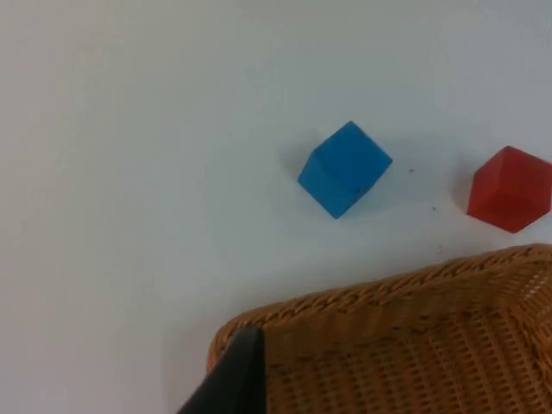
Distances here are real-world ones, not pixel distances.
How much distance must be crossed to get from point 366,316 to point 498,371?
125mm

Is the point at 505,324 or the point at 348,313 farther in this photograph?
the point at 505,324

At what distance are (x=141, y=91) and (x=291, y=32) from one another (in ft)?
0.547

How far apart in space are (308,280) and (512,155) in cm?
20.6

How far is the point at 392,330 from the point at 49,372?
241 mm

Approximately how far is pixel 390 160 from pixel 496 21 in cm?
29.4

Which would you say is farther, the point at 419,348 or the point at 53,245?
the point at 53,245

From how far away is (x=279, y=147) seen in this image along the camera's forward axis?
47.1cm

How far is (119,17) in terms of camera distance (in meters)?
0.499

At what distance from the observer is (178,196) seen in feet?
1.411

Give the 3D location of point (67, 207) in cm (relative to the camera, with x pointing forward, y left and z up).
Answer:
(40.8, 16.2, 0.7)

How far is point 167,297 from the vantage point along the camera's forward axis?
0.392 metres

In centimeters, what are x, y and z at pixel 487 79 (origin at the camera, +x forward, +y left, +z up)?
(56.0, -21.8, 14.4)

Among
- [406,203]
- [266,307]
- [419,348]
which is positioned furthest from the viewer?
[406,203]

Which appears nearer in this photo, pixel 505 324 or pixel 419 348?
pixel 419 348

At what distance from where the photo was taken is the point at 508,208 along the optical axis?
448 mm

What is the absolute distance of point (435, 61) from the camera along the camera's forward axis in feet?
1.826

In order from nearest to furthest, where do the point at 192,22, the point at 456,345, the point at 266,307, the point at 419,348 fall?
the point at 419,348, the point at 266,307, the point at 456,345, the point at 192,22

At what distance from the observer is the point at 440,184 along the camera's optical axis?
489mm

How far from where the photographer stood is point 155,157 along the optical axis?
44.1cm

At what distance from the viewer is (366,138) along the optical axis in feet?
1.419

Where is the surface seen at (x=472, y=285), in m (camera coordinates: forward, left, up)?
(0.389, -0.141, -0.050)

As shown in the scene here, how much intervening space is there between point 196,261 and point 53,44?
0.783 ft
